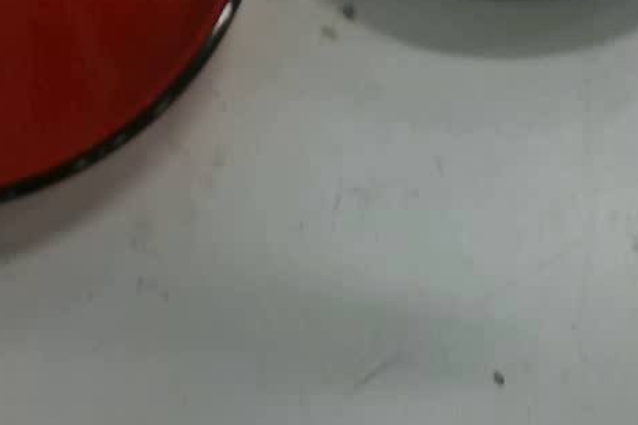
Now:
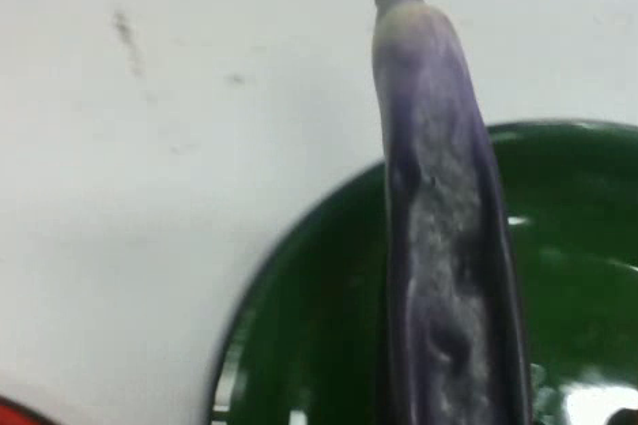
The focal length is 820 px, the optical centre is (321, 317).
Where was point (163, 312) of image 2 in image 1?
out of view
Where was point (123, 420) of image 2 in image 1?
out of view
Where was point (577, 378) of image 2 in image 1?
out of view
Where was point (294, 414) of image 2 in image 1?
out of view
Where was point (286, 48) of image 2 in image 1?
out of view
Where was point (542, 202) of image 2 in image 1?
out of view
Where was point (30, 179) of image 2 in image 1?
out of view
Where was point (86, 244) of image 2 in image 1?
out of view
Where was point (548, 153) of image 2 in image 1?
out of view
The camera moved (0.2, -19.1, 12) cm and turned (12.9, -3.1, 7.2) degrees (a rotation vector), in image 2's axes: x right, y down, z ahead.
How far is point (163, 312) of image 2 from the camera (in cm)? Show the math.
Match in image 1: out of view, so can't triangulate
Depth ≈ 30.2 cm
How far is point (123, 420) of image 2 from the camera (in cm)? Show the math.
Match in image 1: out of view, so can't triangulate
Depth ≈ 28.7 cm
